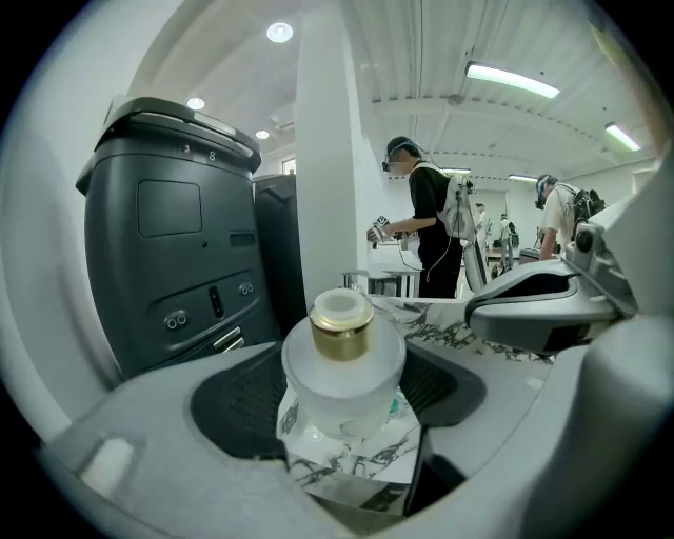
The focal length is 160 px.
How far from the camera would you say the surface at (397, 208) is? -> 469.5 centimeters
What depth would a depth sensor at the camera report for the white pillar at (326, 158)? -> 51.9 centimeters
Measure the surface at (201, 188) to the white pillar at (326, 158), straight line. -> 42.2 centimeters
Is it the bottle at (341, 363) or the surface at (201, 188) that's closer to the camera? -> the bottle at (341, 363)
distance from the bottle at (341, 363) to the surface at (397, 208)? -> 530.6 centimeters
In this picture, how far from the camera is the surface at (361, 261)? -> 63.2 centimeters
